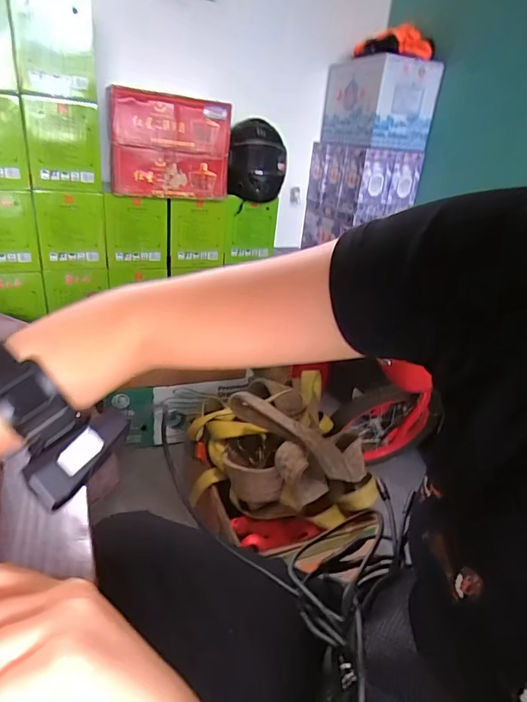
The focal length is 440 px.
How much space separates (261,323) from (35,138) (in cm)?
137.3

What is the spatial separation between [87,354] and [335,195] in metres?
1.683

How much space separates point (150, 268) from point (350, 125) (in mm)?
904

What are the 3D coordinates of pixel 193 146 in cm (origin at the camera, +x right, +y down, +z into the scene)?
(-22.0, -64.3, 137.0)

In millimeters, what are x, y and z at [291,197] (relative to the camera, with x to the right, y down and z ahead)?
(118, -652, 1844)

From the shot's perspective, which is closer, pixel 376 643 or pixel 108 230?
pixel 376 643

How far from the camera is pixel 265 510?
0.993m

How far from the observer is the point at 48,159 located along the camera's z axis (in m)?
1.353

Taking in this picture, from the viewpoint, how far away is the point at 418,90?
1482 mm

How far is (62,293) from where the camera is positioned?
4.935 feet

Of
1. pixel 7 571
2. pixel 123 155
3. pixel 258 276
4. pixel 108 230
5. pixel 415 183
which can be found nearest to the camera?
pixel 7 571

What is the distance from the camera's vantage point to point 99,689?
17.2 cm

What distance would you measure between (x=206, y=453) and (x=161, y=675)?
96.9cm

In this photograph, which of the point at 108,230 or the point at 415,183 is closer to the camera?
the point at 108,230

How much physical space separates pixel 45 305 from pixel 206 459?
833mm

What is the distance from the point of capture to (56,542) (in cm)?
31.4

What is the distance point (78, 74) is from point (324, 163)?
37.74 inches

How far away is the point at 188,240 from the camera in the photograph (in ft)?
5.192

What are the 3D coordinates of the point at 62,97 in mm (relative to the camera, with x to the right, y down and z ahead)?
(-584, -735, 1263)

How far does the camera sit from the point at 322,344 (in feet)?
0.883

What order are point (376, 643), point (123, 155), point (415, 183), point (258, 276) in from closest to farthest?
1. point (258, 276)
2. point (376, 643)
3. point (123, 155)
4. point (415, 183)

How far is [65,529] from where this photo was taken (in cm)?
32.0

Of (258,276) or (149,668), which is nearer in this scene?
(149,668)
